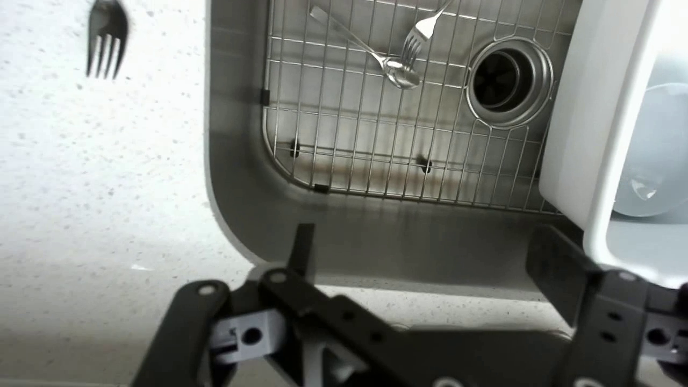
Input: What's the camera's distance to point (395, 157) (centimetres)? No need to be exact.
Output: 56
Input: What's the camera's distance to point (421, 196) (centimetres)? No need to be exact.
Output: 58
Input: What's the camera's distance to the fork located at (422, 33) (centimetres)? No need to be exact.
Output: 48
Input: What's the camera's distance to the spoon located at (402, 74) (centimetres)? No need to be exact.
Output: 52
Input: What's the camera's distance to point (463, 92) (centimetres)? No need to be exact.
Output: 54
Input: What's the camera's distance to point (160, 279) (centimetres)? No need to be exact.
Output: 35
